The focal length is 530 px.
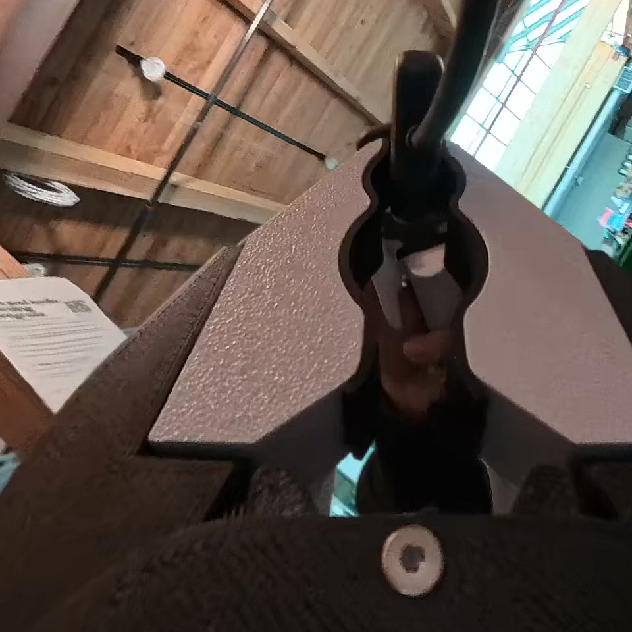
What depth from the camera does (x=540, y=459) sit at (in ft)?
0.22

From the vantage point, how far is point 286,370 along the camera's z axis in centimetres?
7.7

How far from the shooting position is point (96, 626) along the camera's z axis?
5.7cm

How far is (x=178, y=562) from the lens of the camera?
59 mm

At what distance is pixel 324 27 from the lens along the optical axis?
12.363 feet

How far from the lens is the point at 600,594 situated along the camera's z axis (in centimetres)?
5.1
